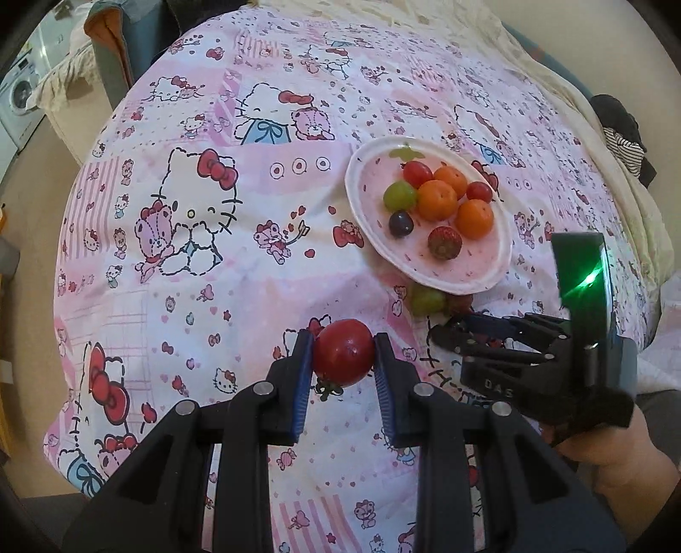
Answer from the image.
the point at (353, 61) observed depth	0.354 metres
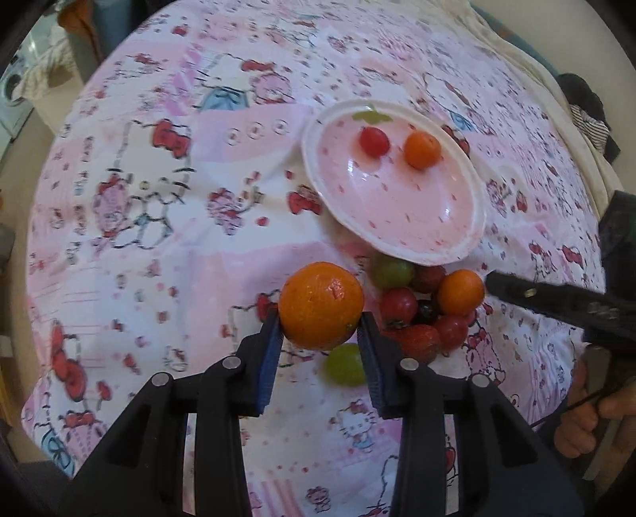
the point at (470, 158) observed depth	0.257 metres
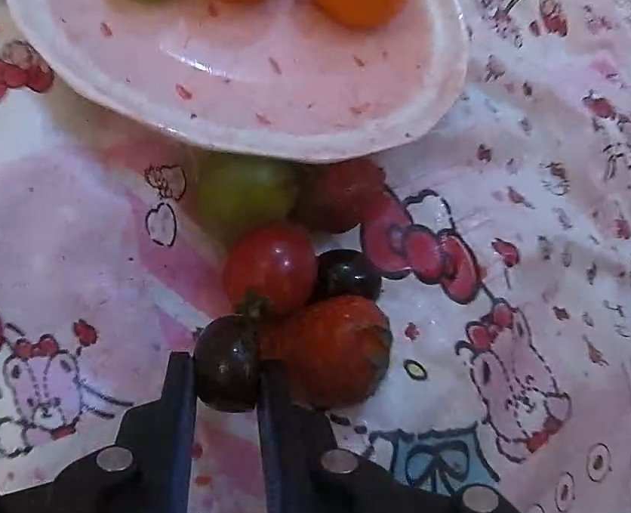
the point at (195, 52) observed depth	0.163 metres
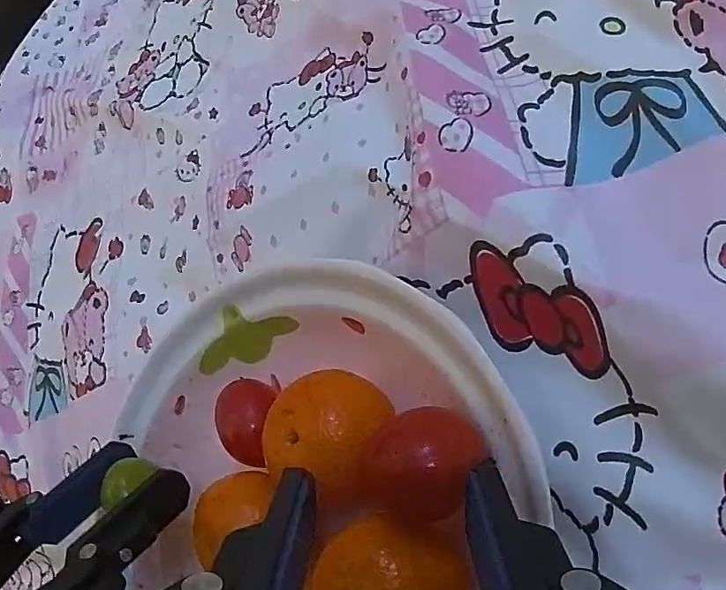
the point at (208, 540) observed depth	0.158 metres
